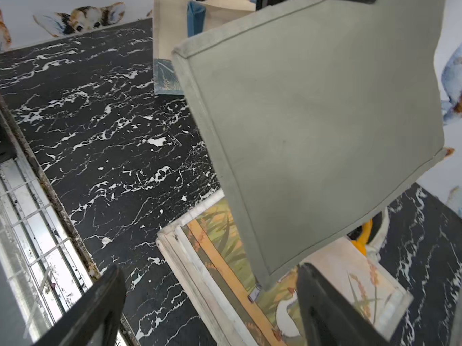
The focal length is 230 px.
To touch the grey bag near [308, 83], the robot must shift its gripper 3.3 in right, 1.7 in up and 5.7 in forward.
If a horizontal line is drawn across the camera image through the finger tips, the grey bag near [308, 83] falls above it.
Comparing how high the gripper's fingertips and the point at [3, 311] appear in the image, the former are higher.
